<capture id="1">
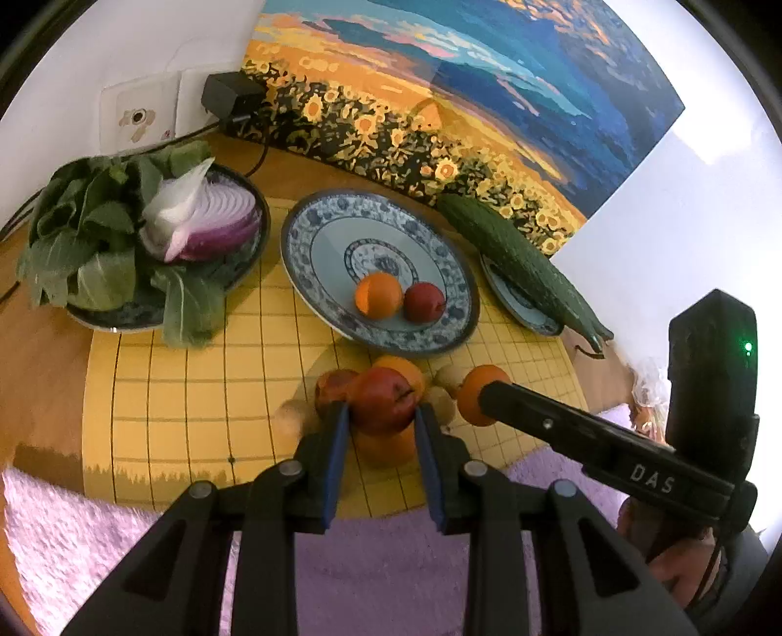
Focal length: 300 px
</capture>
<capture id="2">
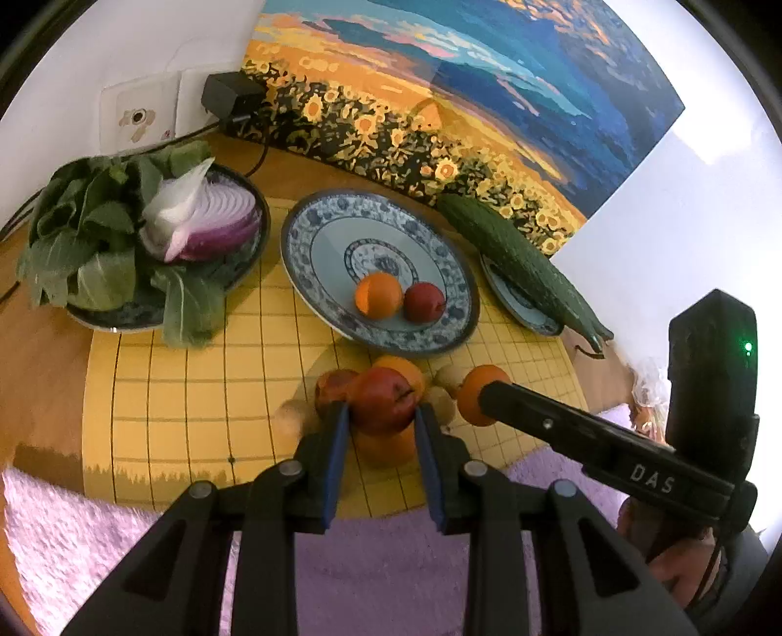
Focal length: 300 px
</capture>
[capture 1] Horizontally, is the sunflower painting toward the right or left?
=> right
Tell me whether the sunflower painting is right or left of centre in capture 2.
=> right
